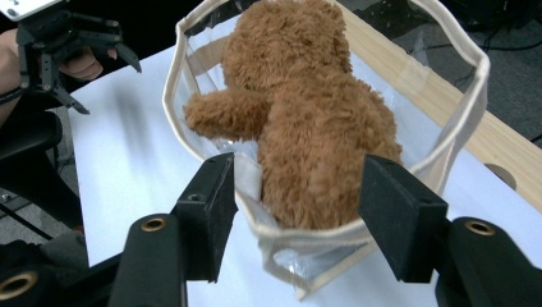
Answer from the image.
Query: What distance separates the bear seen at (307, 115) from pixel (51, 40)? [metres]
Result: 0.351 m
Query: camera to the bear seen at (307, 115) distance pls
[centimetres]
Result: 21.2 cm
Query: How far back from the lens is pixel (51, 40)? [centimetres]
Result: 34.7 cm
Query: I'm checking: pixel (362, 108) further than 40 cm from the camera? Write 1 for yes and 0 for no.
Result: 0
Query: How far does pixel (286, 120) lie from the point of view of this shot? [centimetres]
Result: 22.2 cm
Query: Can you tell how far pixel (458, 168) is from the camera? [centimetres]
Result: 34.8 cm
